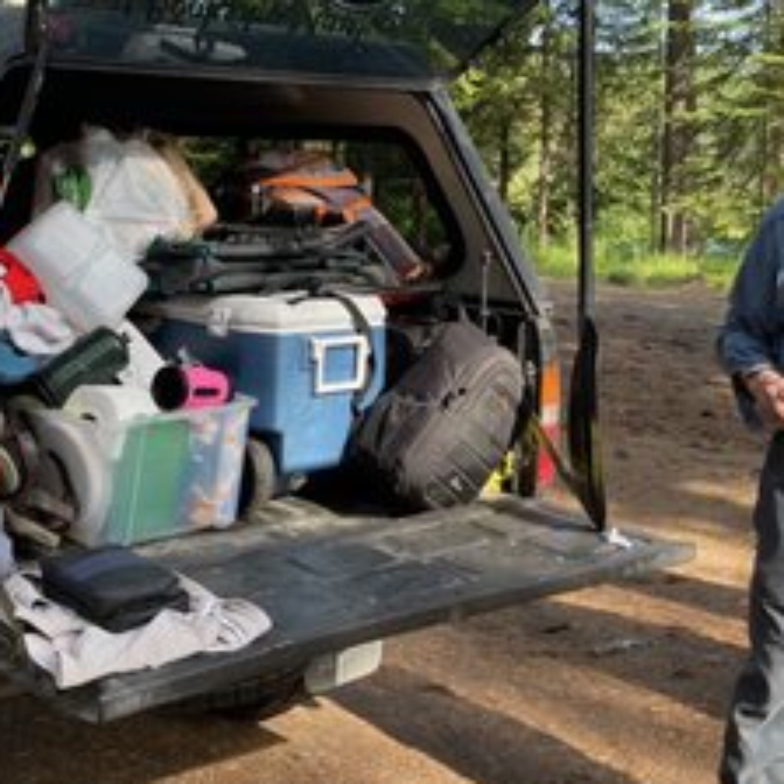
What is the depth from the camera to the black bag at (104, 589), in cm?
271.3
